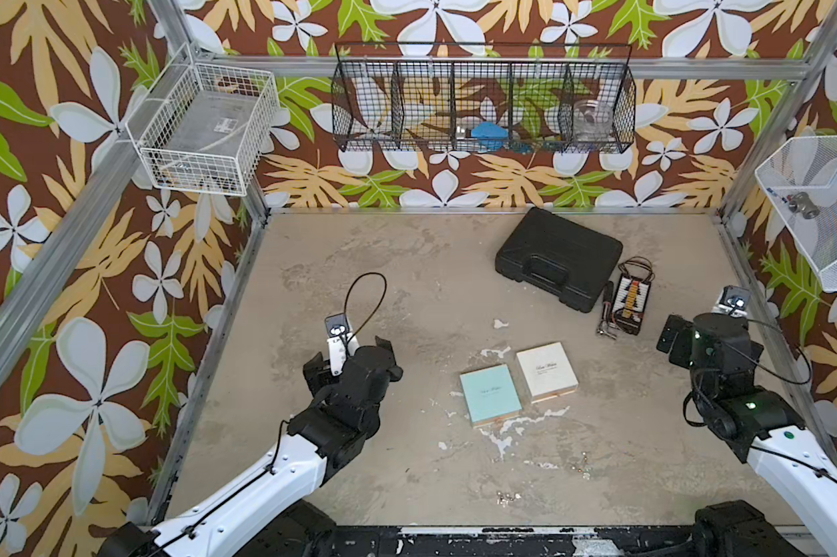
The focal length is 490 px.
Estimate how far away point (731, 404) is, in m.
0.586
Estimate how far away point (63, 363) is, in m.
0.657
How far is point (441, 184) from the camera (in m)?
1.212
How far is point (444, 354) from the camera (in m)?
0.980
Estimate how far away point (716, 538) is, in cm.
66.0
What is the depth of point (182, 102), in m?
0.880
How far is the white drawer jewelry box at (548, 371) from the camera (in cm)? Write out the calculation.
Actual size: about 10.3 cm
Edge pixels: (522, 379), (573, 363)
Apparent size = sqrt((573 - 522)^2 + (379 - 363)^2) = 53 px
Depth = focal length * actual size / apparent size = 490 * 10.3 / 53 = 95.2 cm
